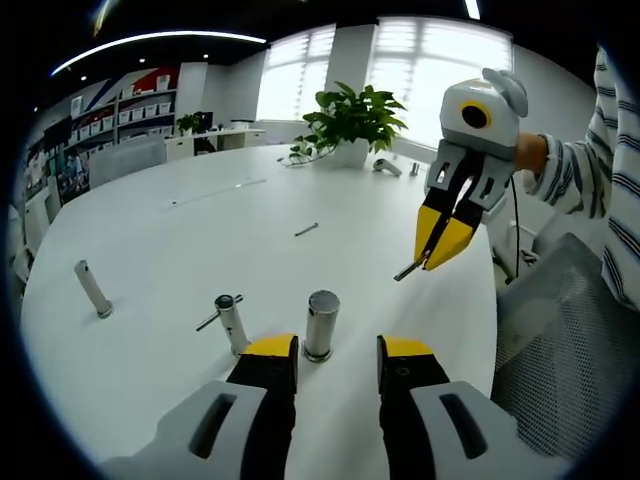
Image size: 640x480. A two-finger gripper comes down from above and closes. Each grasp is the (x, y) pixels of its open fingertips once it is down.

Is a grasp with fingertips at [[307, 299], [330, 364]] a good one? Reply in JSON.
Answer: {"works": true}

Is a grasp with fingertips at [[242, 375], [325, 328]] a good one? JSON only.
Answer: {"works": false, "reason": "finger_hits_object"}

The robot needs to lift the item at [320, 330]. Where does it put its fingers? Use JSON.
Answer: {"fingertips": [[290, 323], [348, 334]]}

